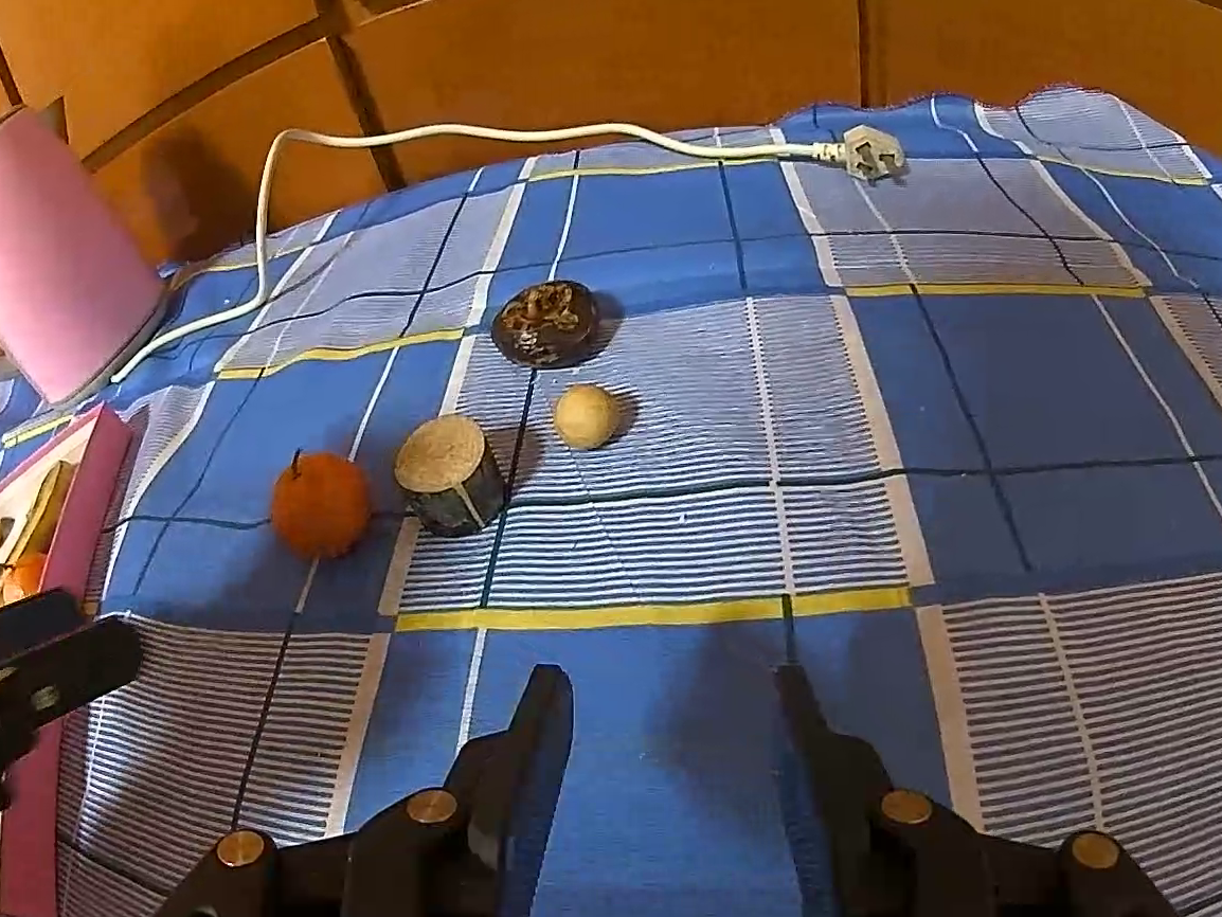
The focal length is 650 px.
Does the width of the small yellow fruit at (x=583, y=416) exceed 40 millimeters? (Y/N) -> N
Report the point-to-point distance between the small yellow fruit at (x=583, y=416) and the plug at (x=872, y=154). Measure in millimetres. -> 252
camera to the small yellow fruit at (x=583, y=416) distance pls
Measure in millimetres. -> 226
